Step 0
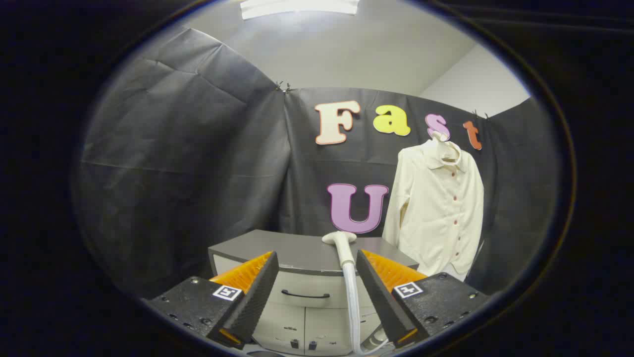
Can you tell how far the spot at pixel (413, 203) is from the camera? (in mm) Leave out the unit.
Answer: 446
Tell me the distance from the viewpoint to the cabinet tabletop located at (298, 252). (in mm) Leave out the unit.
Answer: 387
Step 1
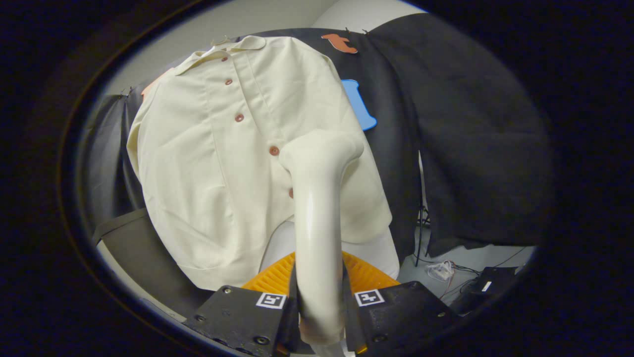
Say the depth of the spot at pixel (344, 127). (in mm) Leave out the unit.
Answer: 220
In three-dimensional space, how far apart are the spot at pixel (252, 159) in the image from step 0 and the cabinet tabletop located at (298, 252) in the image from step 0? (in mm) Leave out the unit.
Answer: 476
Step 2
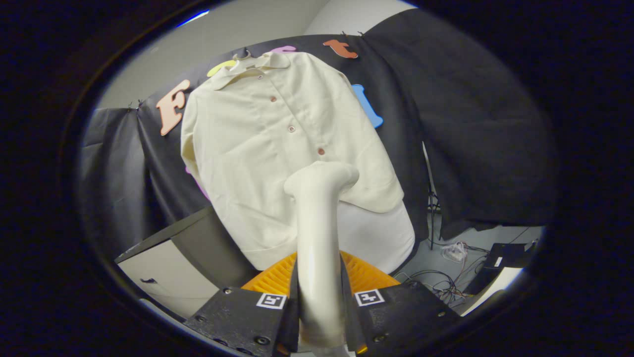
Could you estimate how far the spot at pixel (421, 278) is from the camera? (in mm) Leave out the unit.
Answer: 867
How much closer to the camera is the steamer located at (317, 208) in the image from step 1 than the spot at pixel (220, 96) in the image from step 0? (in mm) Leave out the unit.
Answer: 318
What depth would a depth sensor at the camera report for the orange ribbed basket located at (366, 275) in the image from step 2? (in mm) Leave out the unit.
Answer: 95
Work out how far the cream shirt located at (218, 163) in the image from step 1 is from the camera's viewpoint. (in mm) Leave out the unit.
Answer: 191
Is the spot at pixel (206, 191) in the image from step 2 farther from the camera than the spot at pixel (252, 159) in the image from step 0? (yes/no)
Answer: no
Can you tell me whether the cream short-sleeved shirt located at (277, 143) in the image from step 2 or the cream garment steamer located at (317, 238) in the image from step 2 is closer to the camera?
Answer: cream garment steamer
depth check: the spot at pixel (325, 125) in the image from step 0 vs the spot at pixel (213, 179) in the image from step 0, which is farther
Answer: spot at pixel (325, 125) in the image from step 0
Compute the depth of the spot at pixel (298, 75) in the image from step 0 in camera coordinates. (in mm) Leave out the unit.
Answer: 1733
